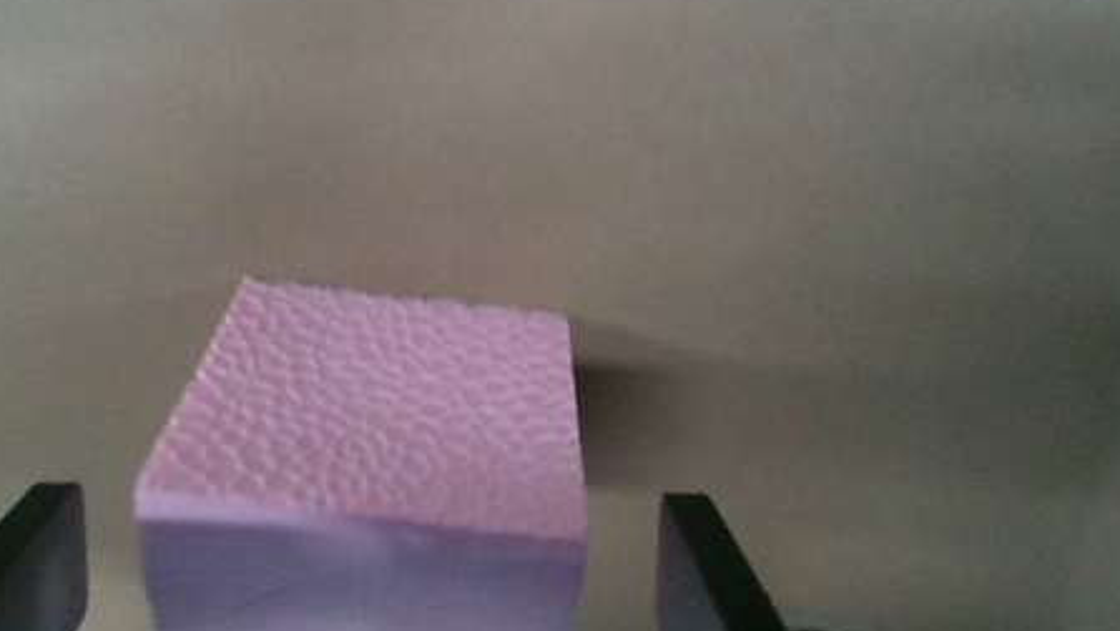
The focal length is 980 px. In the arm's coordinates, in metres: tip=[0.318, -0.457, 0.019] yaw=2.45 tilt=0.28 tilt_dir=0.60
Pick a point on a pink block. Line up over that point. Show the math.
Pink block: at (370, 478)
Spot straight below the gripper: (373, 542)
Gap right in the image ≈ 0.004 m
Gap up in the image ≈ 0.032 m
Image right, in the arm's axes = (cos(yaw), sin(yaw)) = (cos(2.45), sin(2.45)) = (-0.770, 0.638)
Image up, in the arm's axes = (-sin(yaw), cos(yaw)) = (-0.638, -0.770)
Move = gap right * image right + gap up * image up = 0.004 * (-0.770, 0.638) + 0.032 * (-0.638, -0.770) = (-0.023, -0.022) m
New position = tip + move = (0.318, -0.457) + (-0.023, -0.022) = (0.295, -0.479) m
Distance to move = sqrt((-0.023)^2 + (-0.022)^2) = 0.032 m
Lined up before the move (within 0.02 m)? 0.032 >= 0.02, so no
